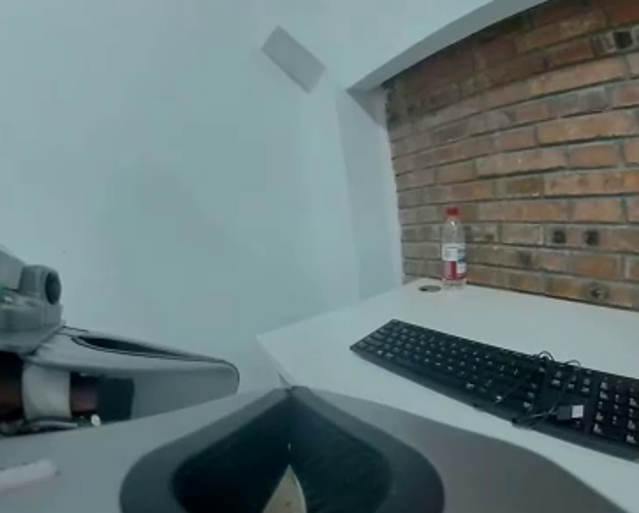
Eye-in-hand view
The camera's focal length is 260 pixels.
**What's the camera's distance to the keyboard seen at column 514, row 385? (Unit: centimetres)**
27.8

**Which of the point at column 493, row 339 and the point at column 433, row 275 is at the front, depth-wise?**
point at column 493, row 339

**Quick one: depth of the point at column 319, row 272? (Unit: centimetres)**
94.4

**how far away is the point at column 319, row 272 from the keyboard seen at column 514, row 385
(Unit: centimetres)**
71.7

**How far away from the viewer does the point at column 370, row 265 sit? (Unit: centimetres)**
89.9

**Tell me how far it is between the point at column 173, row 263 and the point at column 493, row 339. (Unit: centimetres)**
78.3

